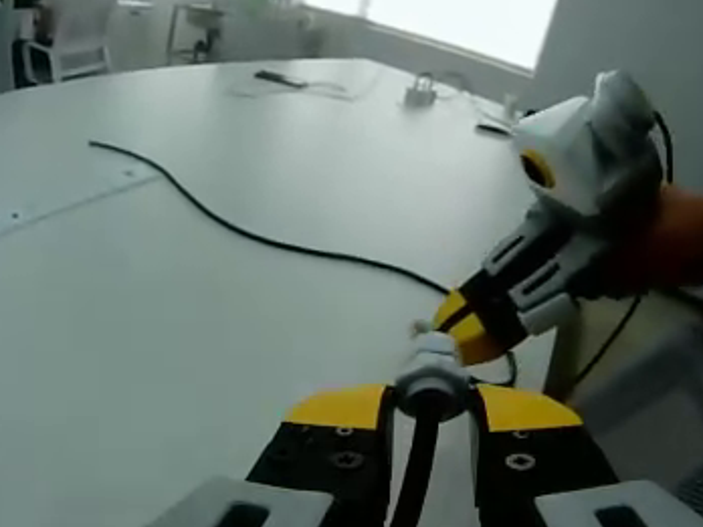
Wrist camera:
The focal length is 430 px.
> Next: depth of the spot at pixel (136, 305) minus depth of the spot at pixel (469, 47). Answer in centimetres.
-186.3
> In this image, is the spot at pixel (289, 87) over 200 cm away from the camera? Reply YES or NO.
NO
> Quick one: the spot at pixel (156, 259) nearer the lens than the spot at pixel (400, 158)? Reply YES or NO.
YES
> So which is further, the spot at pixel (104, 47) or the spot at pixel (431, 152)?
spot at pixel (104, 47)
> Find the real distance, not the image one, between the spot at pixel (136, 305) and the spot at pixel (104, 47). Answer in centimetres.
280.4
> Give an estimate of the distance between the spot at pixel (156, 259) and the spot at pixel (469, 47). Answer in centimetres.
238.9
